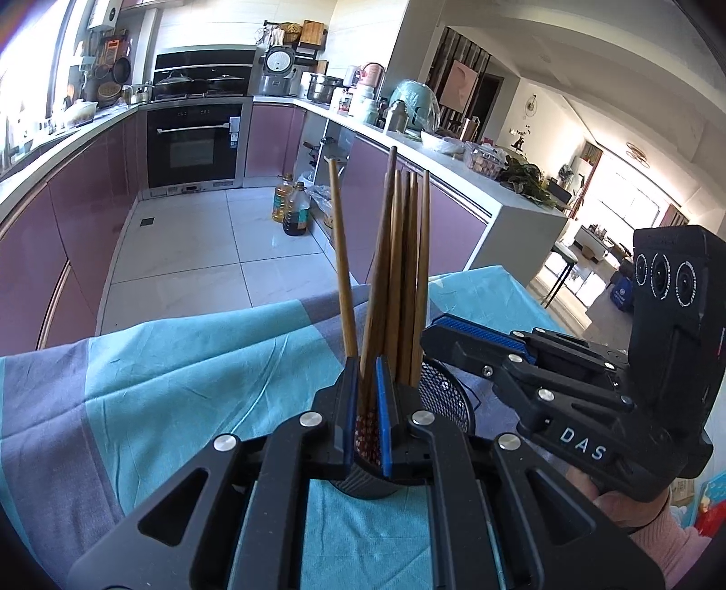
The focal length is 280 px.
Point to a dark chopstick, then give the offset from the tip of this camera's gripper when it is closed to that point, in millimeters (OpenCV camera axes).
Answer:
(384,272), offset (11, -47, 36)

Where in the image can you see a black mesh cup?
(447, 400)

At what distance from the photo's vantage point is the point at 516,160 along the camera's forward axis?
878 millimetres

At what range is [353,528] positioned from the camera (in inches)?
6.31

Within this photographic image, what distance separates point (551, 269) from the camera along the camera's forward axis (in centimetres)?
299.5

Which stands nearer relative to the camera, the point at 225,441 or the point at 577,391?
the point at 225,441

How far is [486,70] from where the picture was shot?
2798 millimetres

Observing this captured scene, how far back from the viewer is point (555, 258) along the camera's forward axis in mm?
3103

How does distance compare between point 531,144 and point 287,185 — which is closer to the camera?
point 287,185

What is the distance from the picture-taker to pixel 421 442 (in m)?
0.077

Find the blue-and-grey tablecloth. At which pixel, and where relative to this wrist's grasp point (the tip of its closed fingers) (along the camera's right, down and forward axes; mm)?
[181, 386], offset (-163, 47, 66)

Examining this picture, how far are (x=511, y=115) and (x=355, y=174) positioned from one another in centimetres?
392.4

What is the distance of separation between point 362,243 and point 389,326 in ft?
3.756

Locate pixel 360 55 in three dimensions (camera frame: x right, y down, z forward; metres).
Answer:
(-0.045, -1.717, 1.474)

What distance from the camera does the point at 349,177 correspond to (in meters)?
1.291

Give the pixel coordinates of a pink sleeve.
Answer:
(657,531)

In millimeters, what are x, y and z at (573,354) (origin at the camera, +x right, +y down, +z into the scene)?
(124, 37, 132)

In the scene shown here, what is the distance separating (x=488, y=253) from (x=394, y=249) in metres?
0.688

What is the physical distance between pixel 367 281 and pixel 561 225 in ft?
3.045

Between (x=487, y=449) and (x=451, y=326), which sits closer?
(x=487, y=449)

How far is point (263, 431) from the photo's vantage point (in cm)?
20.3
